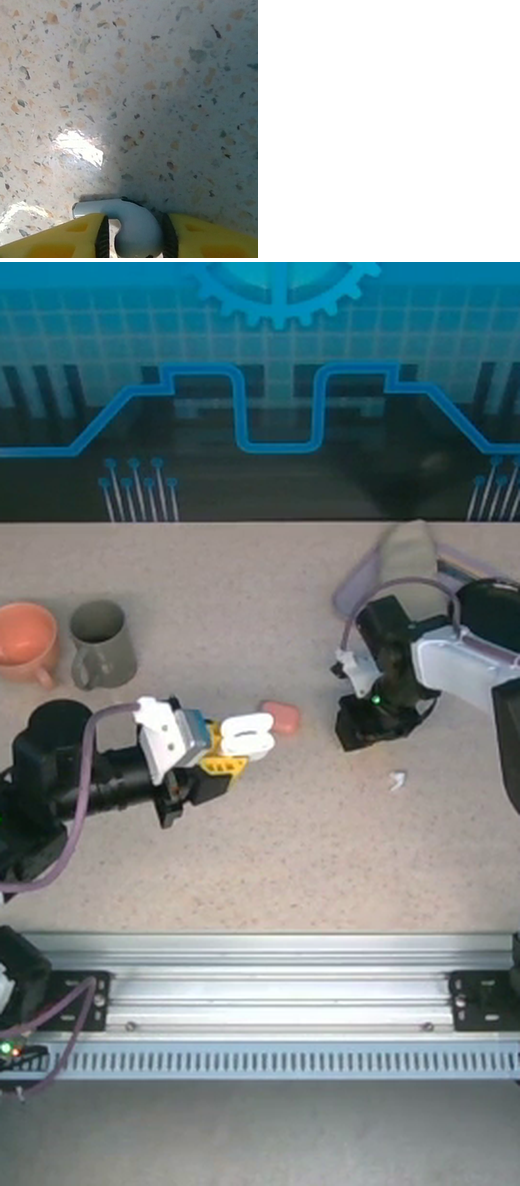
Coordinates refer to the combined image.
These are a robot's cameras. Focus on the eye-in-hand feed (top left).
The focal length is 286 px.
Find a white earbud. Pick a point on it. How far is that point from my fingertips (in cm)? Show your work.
Where the fingertips would meet: at (135, 227), depth ~ 9.3 cm
White earbud: at (132, 230), depth ~ 8.5 cm
Ahead = object depth - fingertip depth = 8.5 - 9.3 = -0.8 cm
Right of the fingertips ~ -0.1 cm
Down from the fingertips ~ -0.2 cm
Distance = sqrt(ahead**2 + right**2 + down**2) = sqrt((-0.8)**2 + (-0.1)**2 + (-0.2)**2) = 0.8 cm
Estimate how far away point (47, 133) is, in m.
0.095
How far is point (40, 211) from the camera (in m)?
0.107
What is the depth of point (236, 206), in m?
0.083
